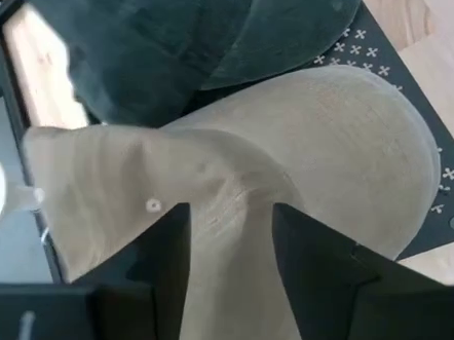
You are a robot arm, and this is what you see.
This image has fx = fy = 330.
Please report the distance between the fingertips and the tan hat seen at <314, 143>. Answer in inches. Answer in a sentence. The gap between the jaw tips and the tan hat seen at <314, 143> is about 3.2 inches.
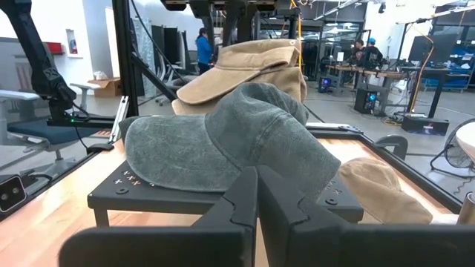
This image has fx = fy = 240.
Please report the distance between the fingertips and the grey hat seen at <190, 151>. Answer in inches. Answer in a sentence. The gap between the jaw tips and the grey hat seen at <190, 151> is about 4.6 inches.
